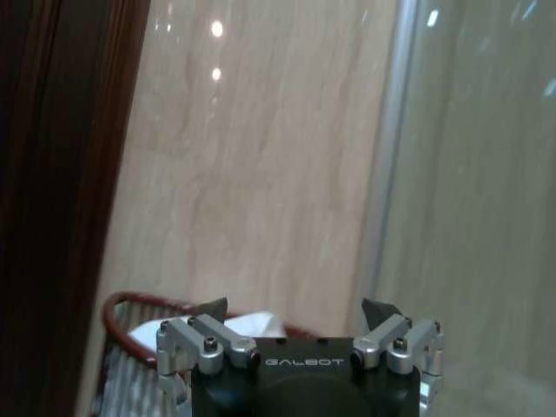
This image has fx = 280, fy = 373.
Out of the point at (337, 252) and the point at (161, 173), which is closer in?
The point at (161, 173).
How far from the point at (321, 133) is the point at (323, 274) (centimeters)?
23.2 cm.
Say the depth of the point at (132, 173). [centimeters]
52.0 cm.
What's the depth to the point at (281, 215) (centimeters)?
59.5 cm.
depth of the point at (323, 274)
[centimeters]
61.7 cm.
